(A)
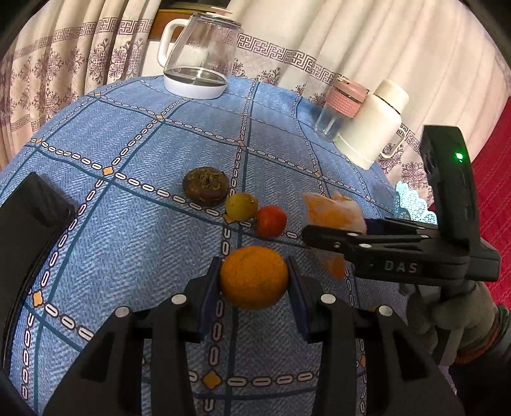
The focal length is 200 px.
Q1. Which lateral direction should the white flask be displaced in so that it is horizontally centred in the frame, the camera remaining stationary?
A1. left

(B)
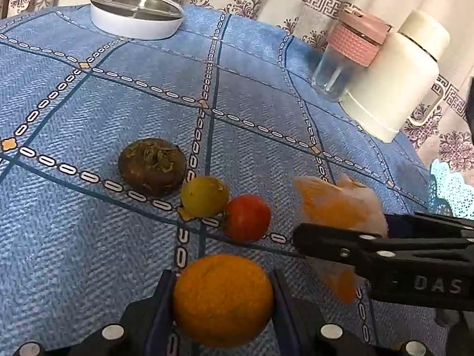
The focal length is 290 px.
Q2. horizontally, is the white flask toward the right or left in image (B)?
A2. right

